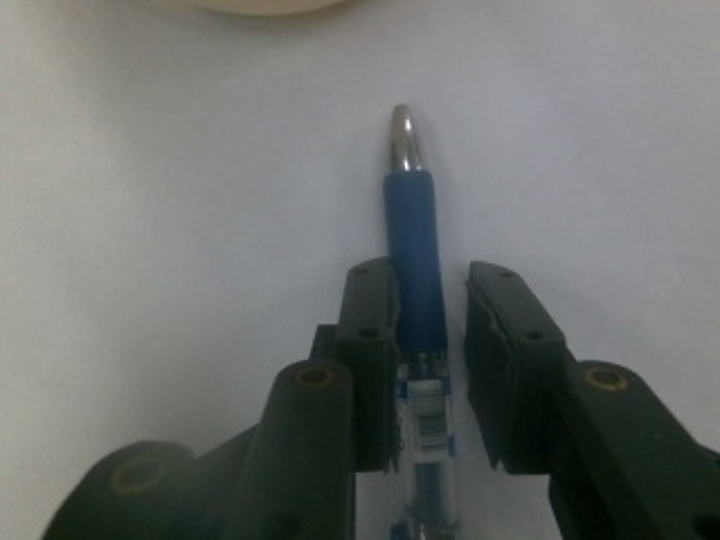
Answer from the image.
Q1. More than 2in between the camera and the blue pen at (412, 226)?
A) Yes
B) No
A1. A) Yes

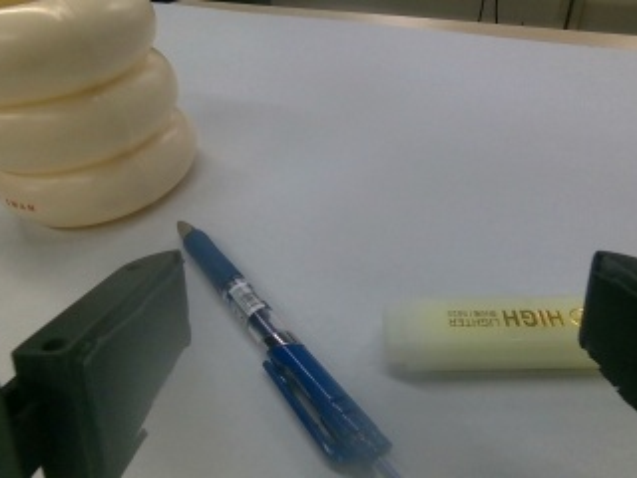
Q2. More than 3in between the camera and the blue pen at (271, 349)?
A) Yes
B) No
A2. A) Yes

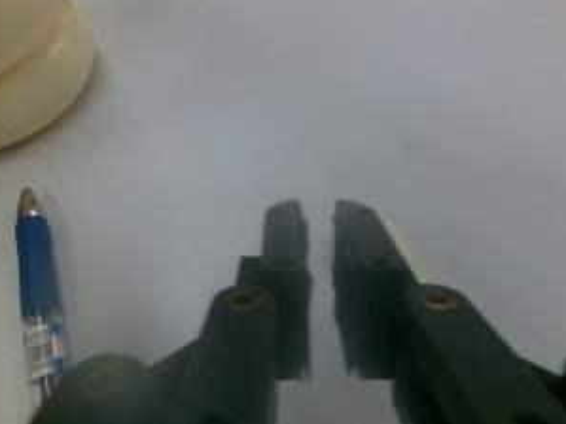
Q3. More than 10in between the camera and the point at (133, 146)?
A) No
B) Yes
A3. A) No

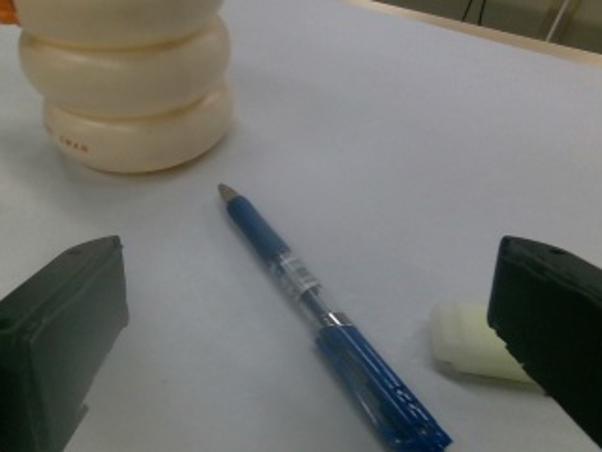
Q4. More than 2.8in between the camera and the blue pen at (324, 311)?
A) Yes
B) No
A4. A) Yes

